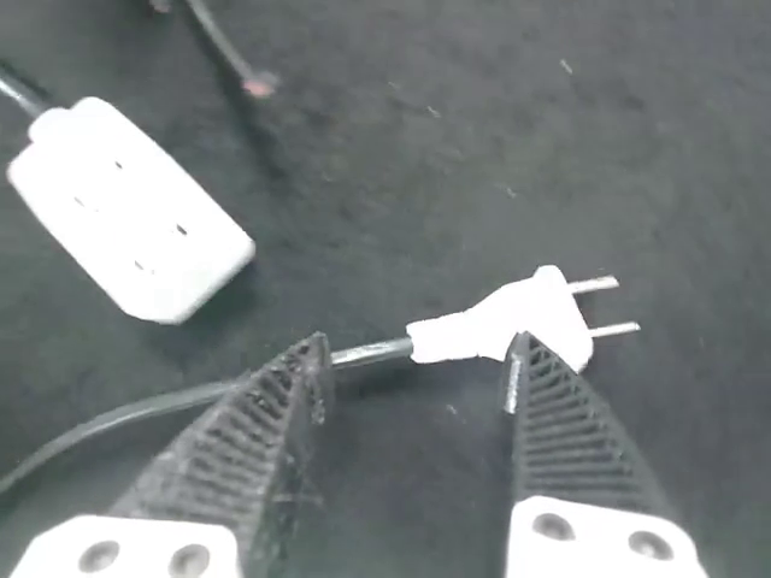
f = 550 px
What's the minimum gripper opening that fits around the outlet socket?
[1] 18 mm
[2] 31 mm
2
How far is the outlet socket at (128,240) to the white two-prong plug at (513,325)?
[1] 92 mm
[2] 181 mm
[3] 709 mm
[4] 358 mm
1
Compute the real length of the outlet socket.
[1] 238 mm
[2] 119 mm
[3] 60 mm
3
